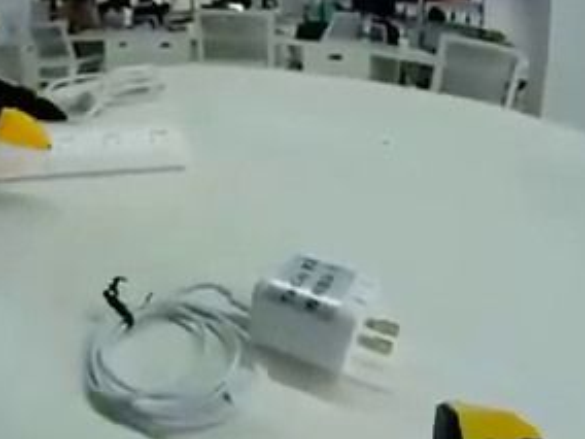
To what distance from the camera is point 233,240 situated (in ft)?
0.994

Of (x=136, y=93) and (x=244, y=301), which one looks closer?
(x=244, y=301)

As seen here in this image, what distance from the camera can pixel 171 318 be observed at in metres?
0.211

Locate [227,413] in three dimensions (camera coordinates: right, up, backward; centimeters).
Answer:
(-2.3, -7.7, -16.1)

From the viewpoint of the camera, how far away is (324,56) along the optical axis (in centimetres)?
241.3

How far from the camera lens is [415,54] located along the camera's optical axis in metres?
2.273

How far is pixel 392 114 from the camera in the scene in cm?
70.7

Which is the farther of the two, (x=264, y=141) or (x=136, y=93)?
(x=136, y=93)

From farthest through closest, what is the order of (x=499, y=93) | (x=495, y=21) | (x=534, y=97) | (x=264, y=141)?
(x=495, y=21), (x=534, y=97), (x=499, y=93), (x=264, y=141)

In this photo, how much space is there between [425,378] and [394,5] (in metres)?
4.947

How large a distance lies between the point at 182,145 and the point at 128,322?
10.57 inches

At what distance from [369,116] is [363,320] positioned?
542 millimetres

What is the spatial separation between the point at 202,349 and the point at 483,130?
25.65 inches

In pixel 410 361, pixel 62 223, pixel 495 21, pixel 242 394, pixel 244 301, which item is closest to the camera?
pixel 242 394

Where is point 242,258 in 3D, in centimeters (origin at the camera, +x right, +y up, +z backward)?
(-3.2, -2.5, -28.0)

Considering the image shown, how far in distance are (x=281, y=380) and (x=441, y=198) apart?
28.8 cm

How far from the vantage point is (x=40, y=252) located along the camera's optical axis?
254 mm

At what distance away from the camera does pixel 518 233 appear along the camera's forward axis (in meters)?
0.366

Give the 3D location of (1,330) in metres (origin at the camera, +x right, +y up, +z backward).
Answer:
(-0.144, -0.058, -0.179)

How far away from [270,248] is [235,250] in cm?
2.5

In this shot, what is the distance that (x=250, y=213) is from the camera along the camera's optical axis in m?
0.345

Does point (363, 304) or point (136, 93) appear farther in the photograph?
point (136, 93)

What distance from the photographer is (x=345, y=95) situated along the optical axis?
2.665 feet
